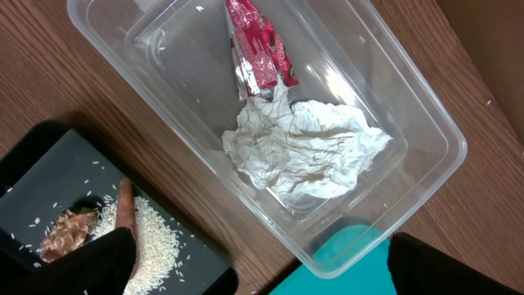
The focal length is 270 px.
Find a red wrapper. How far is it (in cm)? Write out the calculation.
Location: (260, 58)
Edge pixels: (232, 51), (282, 42)
Size in the image = √((282 − 232)² + (51 − 42)²) = 51 px
True size ≈ 5.4 cm
Depth = focal length × true size ÷ size in the image = 270 × 5.4 ÷ 51 = 28.6 cm
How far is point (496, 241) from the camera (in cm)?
38.7
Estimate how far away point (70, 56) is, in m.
0.284
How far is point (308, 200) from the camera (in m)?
0.329
